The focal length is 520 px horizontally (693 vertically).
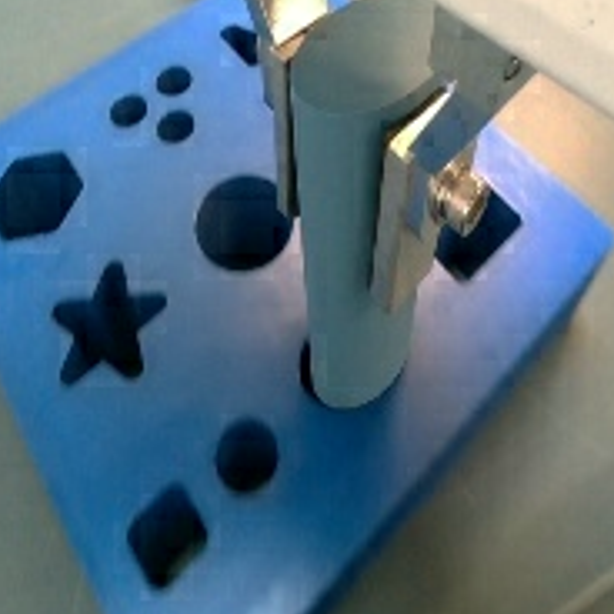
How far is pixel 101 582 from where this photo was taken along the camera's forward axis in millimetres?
165

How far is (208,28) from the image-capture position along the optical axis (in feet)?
0.950

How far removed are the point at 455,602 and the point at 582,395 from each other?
10.1cm

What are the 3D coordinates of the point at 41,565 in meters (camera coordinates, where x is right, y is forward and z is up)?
(-0.111, 0.216, -0.081)

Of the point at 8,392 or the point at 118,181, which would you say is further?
the point at 118,181

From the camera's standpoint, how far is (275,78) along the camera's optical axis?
5.14 inches

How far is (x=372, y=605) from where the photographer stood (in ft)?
0.678

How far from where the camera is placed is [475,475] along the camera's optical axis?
229mm

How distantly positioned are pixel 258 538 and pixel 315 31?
117mm

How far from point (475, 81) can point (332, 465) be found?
0.115m

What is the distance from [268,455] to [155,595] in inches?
2.25

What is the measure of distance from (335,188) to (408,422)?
0.086m

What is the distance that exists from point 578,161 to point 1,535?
13.35 inches

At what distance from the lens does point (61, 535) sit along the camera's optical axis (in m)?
0.221

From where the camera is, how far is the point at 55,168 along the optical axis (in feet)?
0.838

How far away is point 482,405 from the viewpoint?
0.633ft

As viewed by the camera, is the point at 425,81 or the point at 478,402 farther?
the point at 478,402

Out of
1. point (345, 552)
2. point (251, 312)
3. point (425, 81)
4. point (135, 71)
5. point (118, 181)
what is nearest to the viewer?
point (425, 81)

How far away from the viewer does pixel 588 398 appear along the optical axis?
24.5 centimetres

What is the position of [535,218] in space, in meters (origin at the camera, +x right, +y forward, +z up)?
(0.101, 0.229, 0.029)

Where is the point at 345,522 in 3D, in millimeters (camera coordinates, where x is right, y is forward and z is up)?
(13, 173, -54)

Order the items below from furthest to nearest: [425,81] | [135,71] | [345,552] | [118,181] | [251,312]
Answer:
[135,71] > [118,181] > [251,312] > [345,552] > [425,81]

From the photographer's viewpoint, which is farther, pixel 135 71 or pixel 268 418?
pixel 135 71
